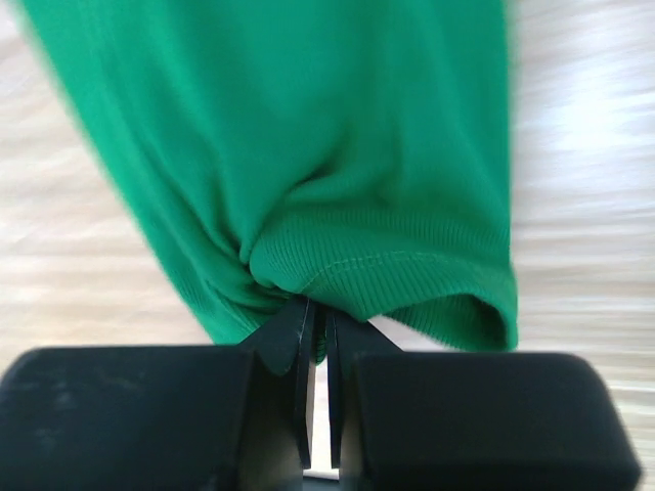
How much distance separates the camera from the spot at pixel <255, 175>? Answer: 5.5 in.
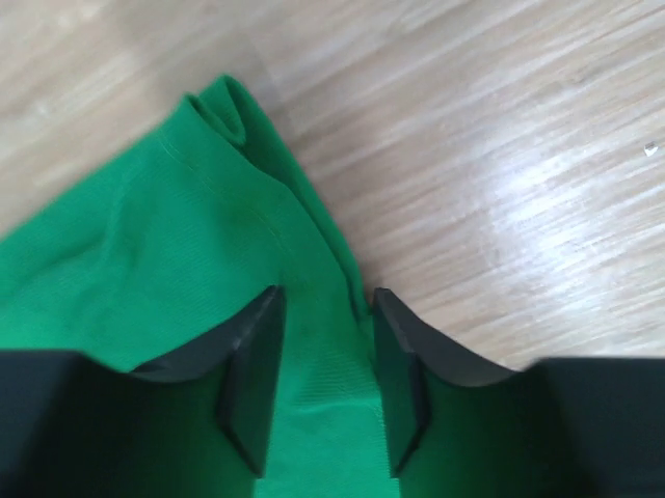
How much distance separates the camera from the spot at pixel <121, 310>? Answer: 6.3 in.
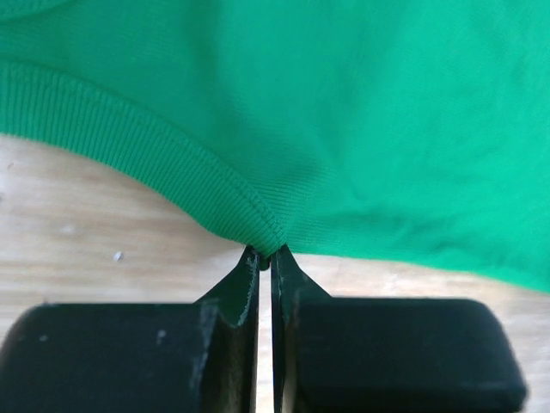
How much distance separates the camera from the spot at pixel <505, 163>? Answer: 7.7 in.
